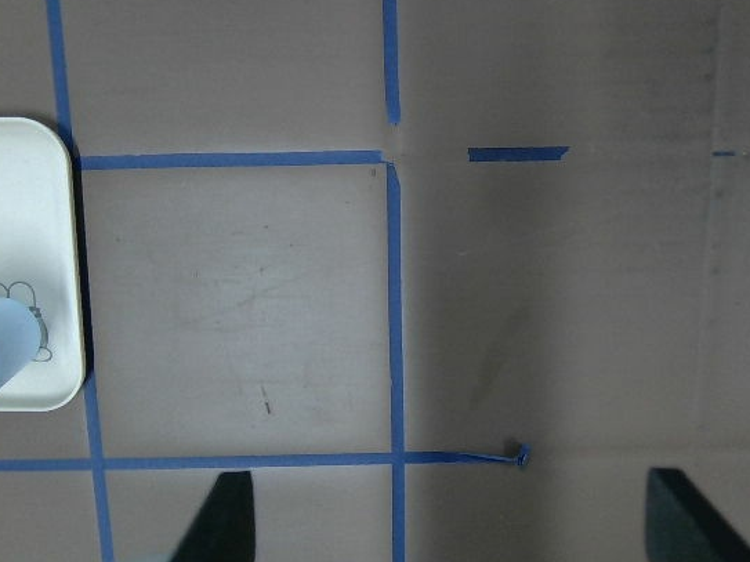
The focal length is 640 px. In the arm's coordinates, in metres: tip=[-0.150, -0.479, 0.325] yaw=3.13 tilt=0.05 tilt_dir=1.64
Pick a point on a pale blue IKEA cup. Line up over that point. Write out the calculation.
Pale blue IKEA cup: at (0, 333)
Spot straight below the gripper: (418, 254)
Offset right in the picture ≈ -0.287 m
Offset up in the picture ≈ -0.042 m
Picture right, in the arm's axes = (cos(yaw), sin(yaw)) = (cos(3.13), sin(3.13)) = (-1.000, 0.012)
Picture up, in the arm's axes = (-sin(yaw), cos(yaw)) = (-0.012, -1.000)
Move = offset right × picture right + offset up × picture up = -0.287 × (-1.000, 0.012) + (-0.042) × (-0.012, -1.000) = (0.288, 0.039) m
Goal = tip + move = (-0.150, -0.479) + (0.288, 0.039) = (0.138, -0.440) m
Distance to move = √(0.288² + 0.039²) = 0.291 m
Lined up before moving (within 0.02 m)? 0.291 ≥ 0.02, so no
